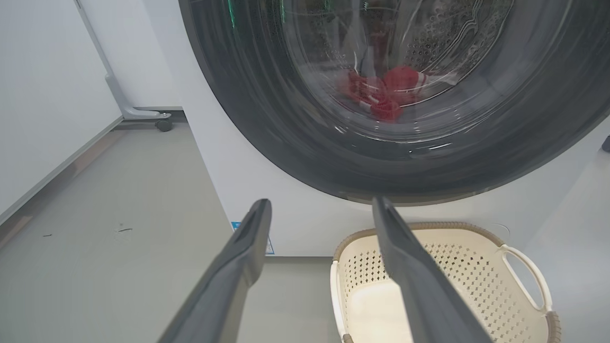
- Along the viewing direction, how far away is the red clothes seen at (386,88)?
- From where the picture was taken, the red clothes seen at (386,88) are about 363 mm away.
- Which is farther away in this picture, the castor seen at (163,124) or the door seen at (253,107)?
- Comparing how far the castor seen at (163,124) and the door seen at (253,107) are from the camera, the farther is the castor.
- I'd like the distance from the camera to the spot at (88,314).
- From the lens, the spot at (88,314) is about 480 mm away.
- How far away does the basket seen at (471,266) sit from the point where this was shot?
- The basket seen at (471,266) has a depth from the camera of 419 mm.
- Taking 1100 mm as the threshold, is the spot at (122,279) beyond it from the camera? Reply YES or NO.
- NO
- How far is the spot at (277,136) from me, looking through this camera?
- Looking through the camera, the spot at (277,136) is about 303 mm away.
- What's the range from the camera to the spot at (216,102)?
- Judging by eye, the spot at (216,102) is 309 mm from the camera.
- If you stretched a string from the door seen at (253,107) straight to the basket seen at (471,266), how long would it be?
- Between the door seen at (253,107) and the basket seen at (471,266), the distance is 420 mm.
